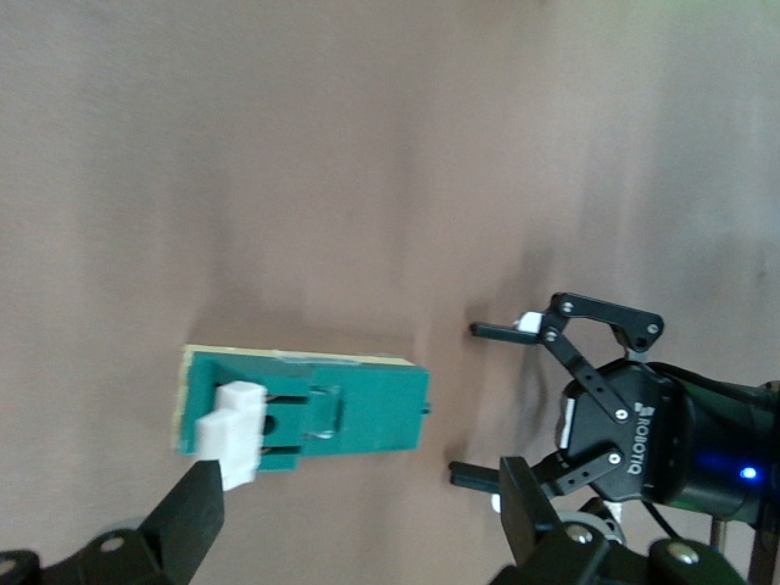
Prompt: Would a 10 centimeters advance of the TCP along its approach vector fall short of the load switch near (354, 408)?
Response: No.

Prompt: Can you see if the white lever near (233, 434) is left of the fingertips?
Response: Yes.

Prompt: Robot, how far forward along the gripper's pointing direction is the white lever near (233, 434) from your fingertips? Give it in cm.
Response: 0.5

